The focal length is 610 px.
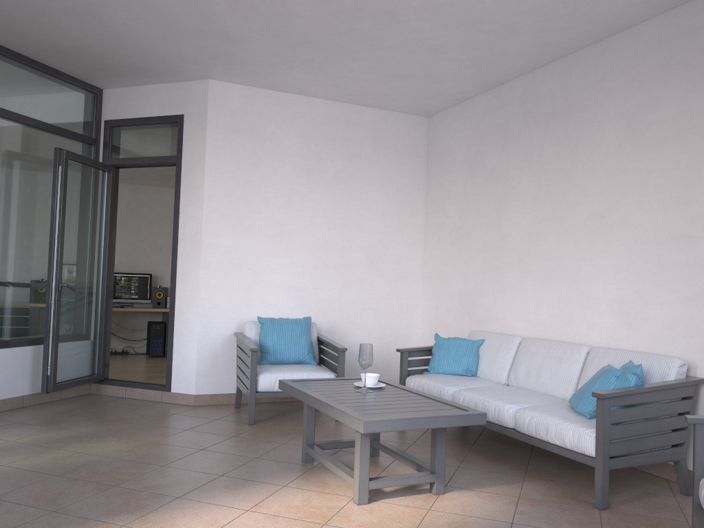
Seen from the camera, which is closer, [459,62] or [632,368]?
[632,368]

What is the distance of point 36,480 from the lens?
10.7 ft

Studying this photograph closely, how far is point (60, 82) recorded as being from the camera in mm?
5401

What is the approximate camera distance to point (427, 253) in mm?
6278

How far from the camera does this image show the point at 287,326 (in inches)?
207

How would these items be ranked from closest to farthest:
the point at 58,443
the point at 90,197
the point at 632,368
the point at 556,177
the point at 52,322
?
the point at 632,368 → the point at 58,443 → the point at 556,177 → the point at 52,322 → the point at 90,197

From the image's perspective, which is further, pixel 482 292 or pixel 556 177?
pixel 482 292

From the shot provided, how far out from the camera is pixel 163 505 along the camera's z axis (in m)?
2.96

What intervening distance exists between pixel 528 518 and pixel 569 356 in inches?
57.2

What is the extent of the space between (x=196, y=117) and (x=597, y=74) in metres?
3.33

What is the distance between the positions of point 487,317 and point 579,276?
44.1 inches

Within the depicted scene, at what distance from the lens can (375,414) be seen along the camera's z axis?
9.94 feet

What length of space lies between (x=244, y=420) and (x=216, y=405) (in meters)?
0.63

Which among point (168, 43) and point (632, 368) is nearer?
point (632, 368)

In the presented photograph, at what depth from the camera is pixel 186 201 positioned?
5.47m

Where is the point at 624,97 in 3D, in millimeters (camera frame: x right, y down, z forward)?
(1839, -1125, 4114)

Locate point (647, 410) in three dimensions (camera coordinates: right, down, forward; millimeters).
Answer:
(1582, 786, 3266)

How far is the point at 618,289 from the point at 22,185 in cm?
469

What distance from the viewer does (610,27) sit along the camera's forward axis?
161 inches

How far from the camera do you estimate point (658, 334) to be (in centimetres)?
379

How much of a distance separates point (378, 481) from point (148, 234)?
25.3ft

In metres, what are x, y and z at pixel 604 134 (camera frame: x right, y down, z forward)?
(1.76, -0.90, 4.25)

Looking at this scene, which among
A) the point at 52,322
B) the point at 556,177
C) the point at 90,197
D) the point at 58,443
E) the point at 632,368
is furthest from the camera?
the point at 90,197
